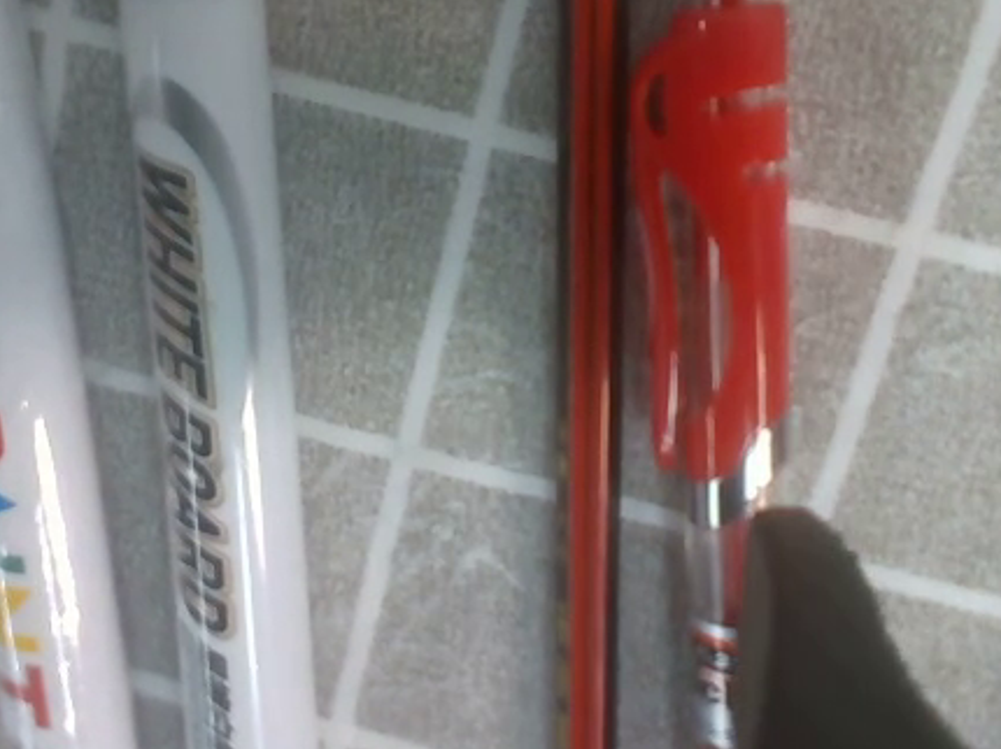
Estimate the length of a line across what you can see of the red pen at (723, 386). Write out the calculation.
Physical size ~ 1.5 cm
Opposite edges: (653, 388), (788, 385)
Size in pixels = sqrt((788 - 653)**2 + (388 - 385)**2) = 135 px
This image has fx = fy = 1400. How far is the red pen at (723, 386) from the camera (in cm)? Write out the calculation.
Distance from the camera = focal length * physical size / size in pixels = 1400 * 1.5 / 135 = 15.6 cm
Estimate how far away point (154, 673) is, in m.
0.180
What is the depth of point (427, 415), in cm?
16.8
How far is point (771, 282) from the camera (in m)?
0.151
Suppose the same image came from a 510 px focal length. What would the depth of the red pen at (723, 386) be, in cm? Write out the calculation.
Distance from the camera = focal length * physical size / size in pixels = 510 * 1.5 / 135 = 5.7 cm
